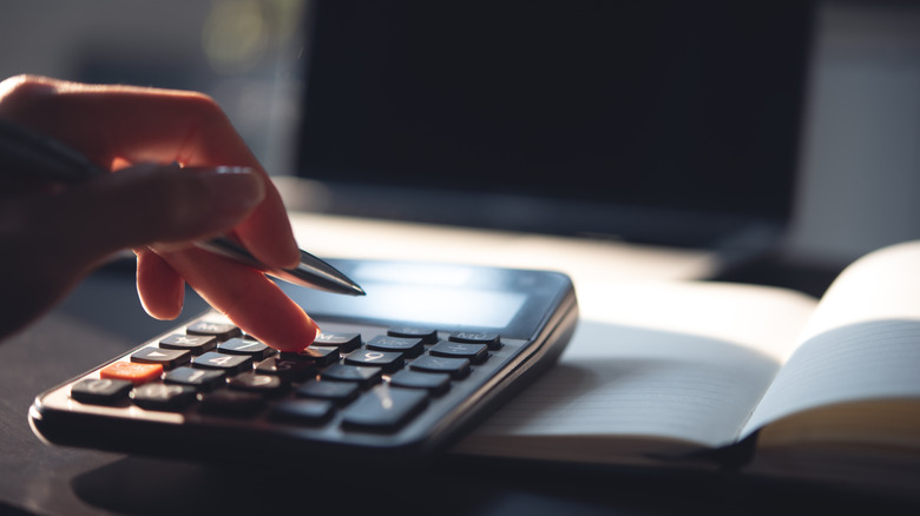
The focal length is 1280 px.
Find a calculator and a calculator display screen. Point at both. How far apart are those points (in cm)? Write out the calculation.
Calculator: pixel (332, 383), depth ~ 34.7 cm
Calculator display screen: pixel (439, 297), depth ~ 43.7 cm
Difference across the image ~ 3.5 cm
Depth difference = 43.7 - 34.7 = 9.0 cm
Distance = sqrt(difference across the image**2 + depth difference**2) = sqrt(3.5**2 + 9.0**2) = 9.7 cm
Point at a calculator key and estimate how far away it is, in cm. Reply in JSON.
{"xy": [383, 409], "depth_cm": 32.6}
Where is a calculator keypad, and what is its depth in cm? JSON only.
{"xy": [294, 377], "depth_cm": 35.2}
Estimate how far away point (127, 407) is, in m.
0.338
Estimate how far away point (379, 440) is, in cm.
31.5
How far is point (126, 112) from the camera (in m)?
0.370
